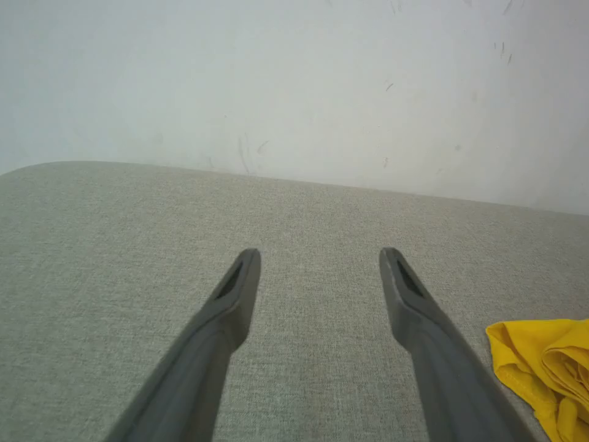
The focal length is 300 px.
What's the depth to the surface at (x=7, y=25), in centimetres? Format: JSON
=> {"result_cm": 47.5}
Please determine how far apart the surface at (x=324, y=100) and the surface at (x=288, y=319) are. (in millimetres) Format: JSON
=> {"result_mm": 392}
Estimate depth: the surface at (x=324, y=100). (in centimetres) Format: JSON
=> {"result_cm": 50.1}
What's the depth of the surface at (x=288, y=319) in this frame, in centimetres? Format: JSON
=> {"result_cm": 22.3}
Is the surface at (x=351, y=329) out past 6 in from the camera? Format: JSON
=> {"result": true}
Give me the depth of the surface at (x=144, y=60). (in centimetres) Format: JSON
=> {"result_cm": 49.2}
